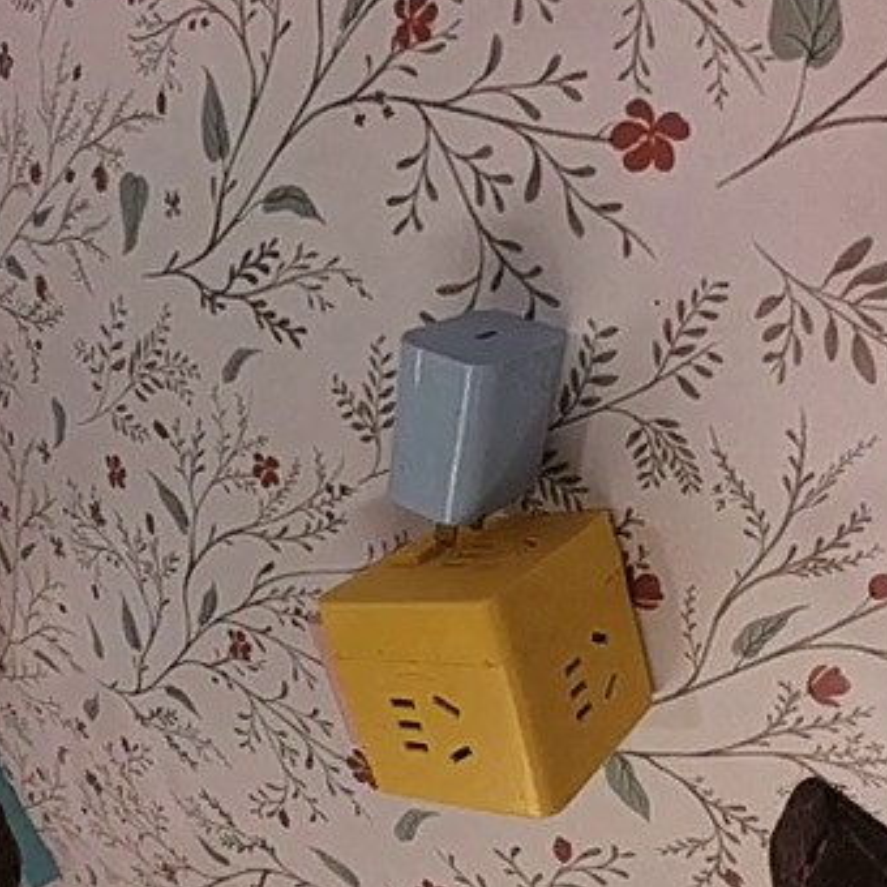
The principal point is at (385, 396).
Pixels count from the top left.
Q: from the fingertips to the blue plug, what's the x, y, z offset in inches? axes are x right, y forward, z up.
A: (0.8, 4.2, 1.9)
